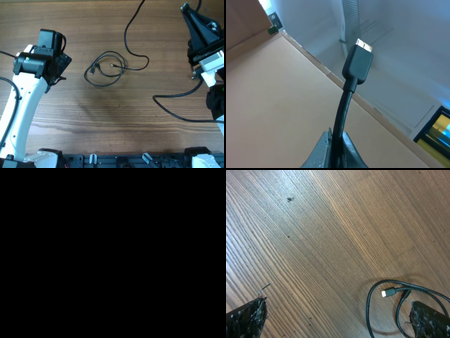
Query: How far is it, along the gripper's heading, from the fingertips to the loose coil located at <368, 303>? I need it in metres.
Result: Approx. 0.155 metres
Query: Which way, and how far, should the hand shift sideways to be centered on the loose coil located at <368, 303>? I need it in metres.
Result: Right 0.055 metres
